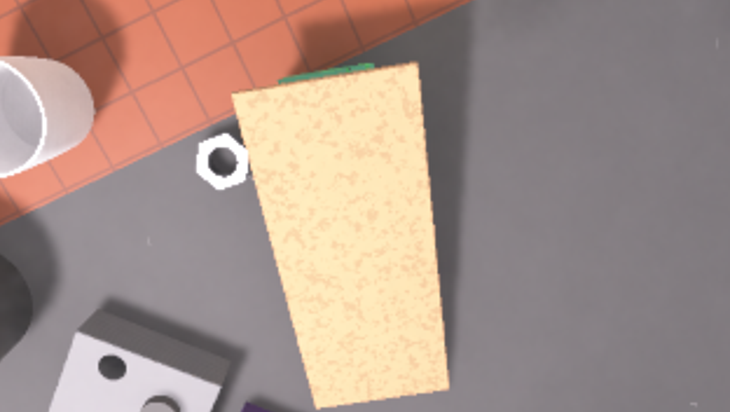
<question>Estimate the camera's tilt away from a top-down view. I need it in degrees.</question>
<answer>13 deg.</answer>
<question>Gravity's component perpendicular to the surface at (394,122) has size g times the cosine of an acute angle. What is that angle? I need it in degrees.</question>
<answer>17 deg.</answer>
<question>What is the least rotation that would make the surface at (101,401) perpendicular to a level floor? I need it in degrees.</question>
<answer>90 deg.</answer>
